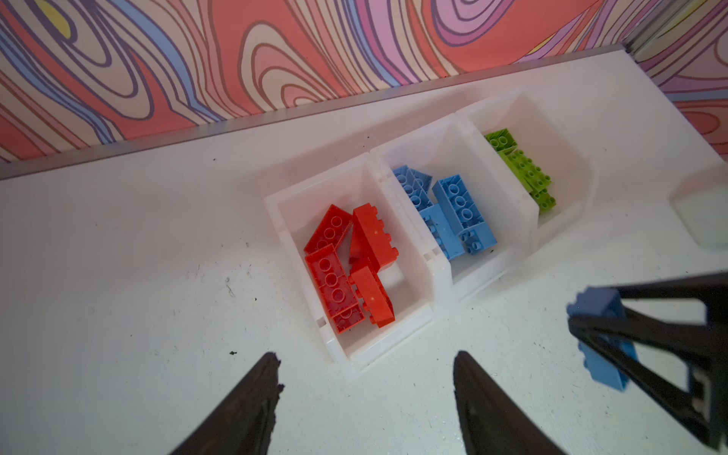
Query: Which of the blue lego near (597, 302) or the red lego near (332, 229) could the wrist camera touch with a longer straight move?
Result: The red lego
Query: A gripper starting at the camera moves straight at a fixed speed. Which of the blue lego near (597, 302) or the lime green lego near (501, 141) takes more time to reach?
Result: The lime green lego
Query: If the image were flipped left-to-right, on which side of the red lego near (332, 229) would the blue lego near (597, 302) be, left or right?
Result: Left
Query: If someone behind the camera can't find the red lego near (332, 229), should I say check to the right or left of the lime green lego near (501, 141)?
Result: Left
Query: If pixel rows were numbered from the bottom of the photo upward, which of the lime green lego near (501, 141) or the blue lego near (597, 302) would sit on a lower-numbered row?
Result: The blue lego
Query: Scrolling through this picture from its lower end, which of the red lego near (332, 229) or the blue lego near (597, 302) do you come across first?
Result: The blue lego
